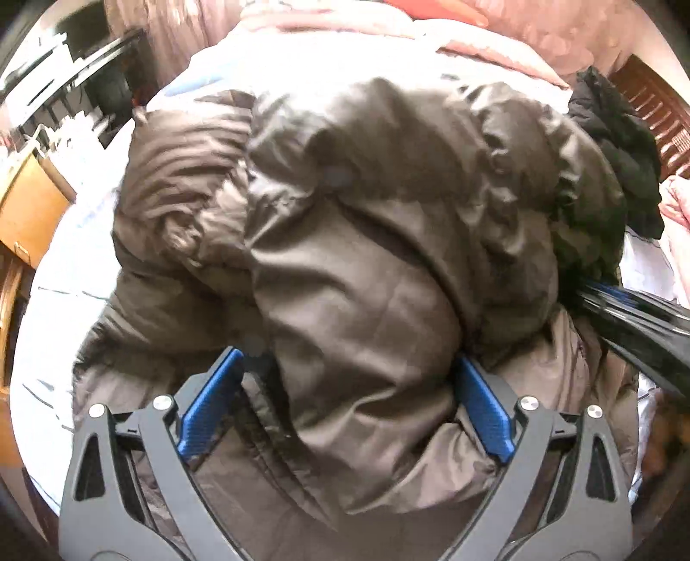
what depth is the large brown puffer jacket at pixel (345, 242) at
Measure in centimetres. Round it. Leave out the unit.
9
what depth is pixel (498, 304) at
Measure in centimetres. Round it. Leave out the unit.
10
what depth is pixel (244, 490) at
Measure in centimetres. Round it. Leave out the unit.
12
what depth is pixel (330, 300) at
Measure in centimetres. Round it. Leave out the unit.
8
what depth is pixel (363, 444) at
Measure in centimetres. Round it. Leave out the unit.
7
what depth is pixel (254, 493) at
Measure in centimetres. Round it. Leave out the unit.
12
